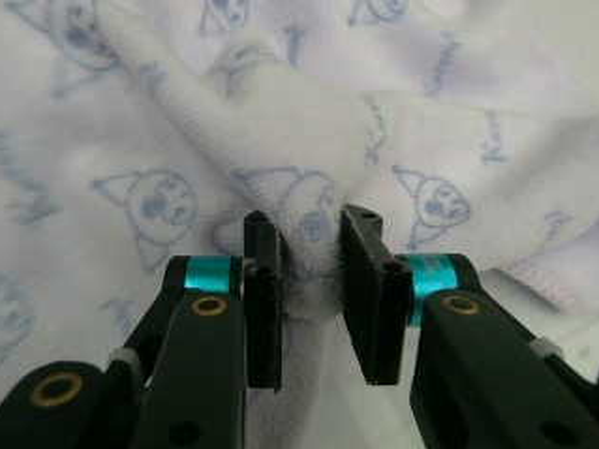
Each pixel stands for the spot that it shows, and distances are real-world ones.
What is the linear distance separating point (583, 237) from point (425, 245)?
60 millimetres

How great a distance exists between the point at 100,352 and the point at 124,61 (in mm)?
90

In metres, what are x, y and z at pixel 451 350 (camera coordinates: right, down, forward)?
(0.022, 0.018, 0.061)

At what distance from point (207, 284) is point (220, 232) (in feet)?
0.14

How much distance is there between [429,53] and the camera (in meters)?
0.16

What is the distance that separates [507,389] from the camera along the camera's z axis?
0.177ft

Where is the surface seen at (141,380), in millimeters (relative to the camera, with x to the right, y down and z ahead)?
(-26, 26, 65)

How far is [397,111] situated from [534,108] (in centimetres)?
6.8

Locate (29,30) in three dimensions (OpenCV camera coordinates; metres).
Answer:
(-0.093, -0.066, 0.132)

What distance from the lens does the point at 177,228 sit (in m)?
0.12

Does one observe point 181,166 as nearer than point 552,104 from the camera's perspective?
Yes

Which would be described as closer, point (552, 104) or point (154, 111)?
point (154, 111)

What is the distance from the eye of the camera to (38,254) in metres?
0.11

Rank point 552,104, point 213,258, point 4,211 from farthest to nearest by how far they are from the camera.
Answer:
point 552,104, point 4,211, point 213,258

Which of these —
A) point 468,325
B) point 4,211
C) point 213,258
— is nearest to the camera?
point 468,325

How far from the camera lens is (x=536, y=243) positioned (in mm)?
129

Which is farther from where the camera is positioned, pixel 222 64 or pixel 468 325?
pixel 222 64

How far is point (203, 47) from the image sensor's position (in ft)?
0.48

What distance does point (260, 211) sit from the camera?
11.0 centimetres

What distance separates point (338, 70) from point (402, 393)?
11.3cm

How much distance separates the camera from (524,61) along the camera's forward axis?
0.17 m

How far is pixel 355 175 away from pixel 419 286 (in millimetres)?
47

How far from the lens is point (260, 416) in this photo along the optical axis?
97 mm
